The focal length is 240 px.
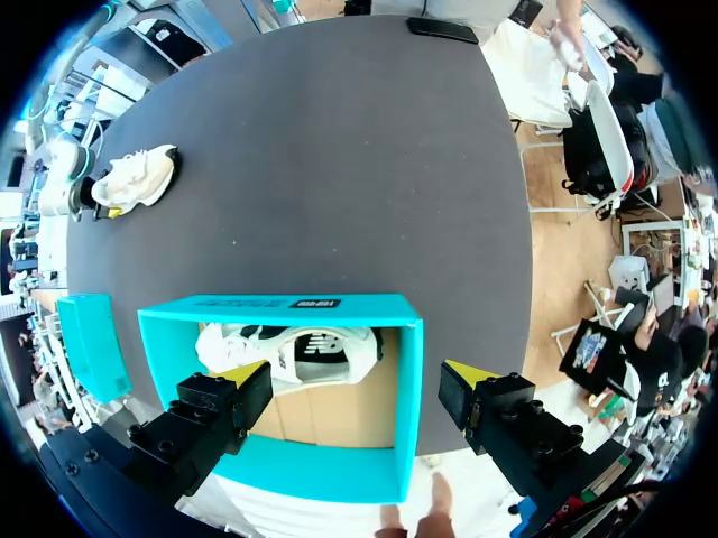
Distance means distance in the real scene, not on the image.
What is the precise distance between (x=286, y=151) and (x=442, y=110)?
0.892 feet

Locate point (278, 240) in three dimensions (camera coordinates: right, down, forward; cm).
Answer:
(-11.9, -5.2, 34.6)

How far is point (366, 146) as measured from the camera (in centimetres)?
32.7

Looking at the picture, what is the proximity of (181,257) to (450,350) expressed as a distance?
0.506m

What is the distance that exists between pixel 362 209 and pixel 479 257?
0.191 meters

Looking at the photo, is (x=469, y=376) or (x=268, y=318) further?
(x=268, y=318)

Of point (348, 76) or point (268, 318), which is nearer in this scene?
point (268, 318)

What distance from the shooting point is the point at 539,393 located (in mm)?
1078

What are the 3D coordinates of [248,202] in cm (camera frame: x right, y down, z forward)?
(-17.6, -11.8, 34.6)

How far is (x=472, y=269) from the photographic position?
0.330 meters

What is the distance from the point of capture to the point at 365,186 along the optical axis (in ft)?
1.090

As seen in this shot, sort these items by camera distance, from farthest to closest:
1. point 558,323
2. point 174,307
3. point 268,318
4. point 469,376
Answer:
point 558,323, point 174,307, point 268,318, point 469,376

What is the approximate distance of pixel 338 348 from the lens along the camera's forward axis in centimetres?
30.2

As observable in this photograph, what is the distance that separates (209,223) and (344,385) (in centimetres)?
35.8

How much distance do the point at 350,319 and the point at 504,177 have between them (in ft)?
1.109

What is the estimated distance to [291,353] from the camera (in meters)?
0.246

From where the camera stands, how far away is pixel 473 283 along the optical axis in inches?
13.04

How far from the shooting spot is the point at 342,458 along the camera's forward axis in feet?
1.077

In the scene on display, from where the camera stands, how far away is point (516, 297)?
1.075 feet

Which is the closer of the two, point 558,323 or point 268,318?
point 268,318

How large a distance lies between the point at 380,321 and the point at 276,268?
0.691 ft

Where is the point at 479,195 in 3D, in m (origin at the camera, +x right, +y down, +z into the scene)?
(0.191, -0.123, 0.321)

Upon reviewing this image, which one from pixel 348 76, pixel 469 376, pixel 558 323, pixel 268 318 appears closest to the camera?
pixel 469 376
